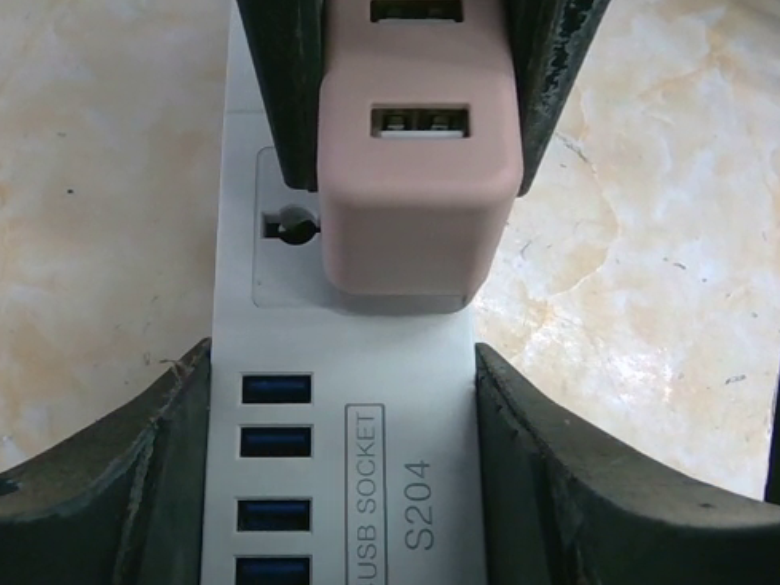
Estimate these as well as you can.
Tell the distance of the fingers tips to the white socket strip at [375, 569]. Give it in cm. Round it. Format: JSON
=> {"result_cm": 5}
